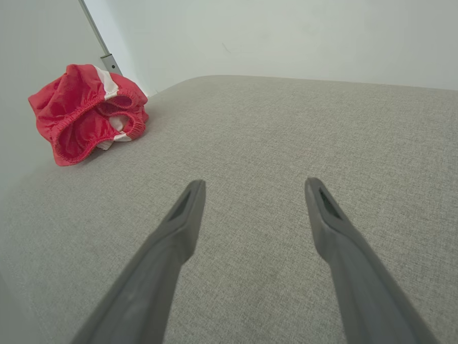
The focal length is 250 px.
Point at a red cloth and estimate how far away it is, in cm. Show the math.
Pixel: (88, 105)
Edges: (37, 129), (137, 87)
Apparent span = √((137 - 37)² + (129 - 87)²) = 108 px
Physical span ≈ 14.2 cm
Distance from the camera = focal length × physical span / apparent span = 250 × 14.2 / 108 = 32.9 cm
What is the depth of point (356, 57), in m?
0.518
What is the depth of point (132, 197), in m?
0.264
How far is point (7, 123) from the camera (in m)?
0.772
